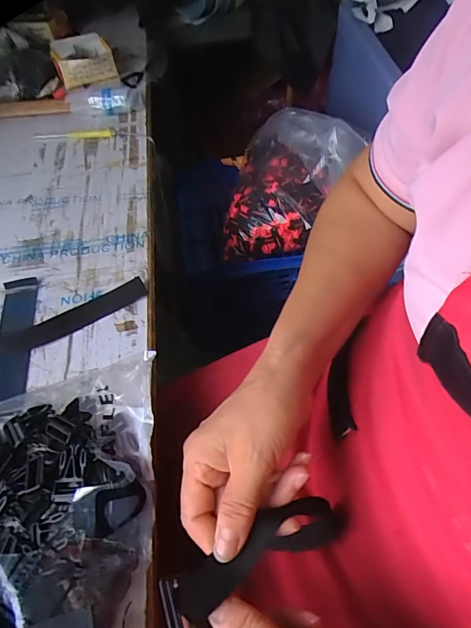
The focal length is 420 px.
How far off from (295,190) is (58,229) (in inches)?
14.40

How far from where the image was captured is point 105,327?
0.465 metres

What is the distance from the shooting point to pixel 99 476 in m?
0.365

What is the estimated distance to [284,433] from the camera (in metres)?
0.264

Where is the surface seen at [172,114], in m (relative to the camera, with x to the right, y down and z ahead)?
(-0.133, -0.422, 0.895)

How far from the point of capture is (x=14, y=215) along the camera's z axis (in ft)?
1.875

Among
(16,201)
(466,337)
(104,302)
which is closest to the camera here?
(466,337)

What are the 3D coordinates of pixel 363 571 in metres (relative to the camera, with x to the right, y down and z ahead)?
(0.095, 0.191, 0.315)

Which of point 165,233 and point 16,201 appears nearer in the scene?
point 16,201

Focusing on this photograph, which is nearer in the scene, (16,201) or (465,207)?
(465,207)

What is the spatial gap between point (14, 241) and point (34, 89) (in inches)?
13.26

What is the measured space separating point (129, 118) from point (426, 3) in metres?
0.738

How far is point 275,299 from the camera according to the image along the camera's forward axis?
801 mm

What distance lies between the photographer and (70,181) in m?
0.607

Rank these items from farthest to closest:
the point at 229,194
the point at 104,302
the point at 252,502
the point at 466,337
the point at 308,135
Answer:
the point at 229,194
the point at 308,135
the point at 104,302
the point at 252,502
the point at 466,337

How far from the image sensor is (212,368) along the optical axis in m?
0.503

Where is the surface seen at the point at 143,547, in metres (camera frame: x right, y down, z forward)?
(-0.073, 0.186, 0.338)

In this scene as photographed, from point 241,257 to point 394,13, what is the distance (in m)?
0.662

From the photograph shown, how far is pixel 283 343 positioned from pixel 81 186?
0.439m

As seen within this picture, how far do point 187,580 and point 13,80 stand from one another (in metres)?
0.791

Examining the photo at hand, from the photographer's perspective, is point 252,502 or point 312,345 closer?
point 252,502

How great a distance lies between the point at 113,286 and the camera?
492mm

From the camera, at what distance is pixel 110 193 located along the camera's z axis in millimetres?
587
